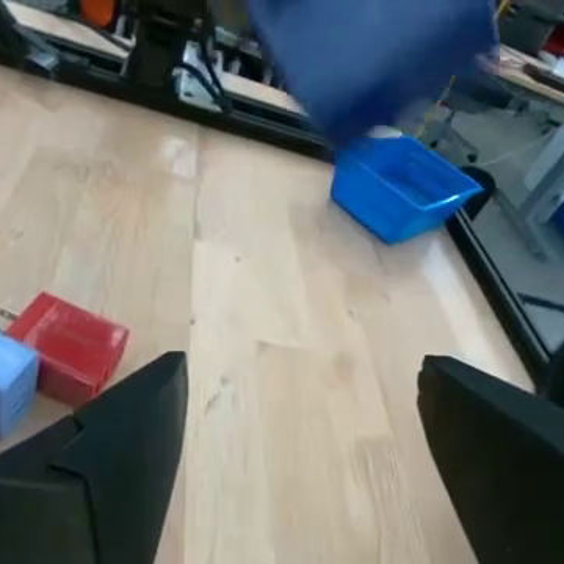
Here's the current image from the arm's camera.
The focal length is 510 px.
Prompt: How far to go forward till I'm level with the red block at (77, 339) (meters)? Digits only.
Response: 0.150

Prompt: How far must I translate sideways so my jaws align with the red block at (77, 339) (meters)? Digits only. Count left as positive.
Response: 0.105

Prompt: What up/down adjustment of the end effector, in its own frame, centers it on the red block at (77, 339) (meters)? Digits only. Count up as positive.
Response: -0.068

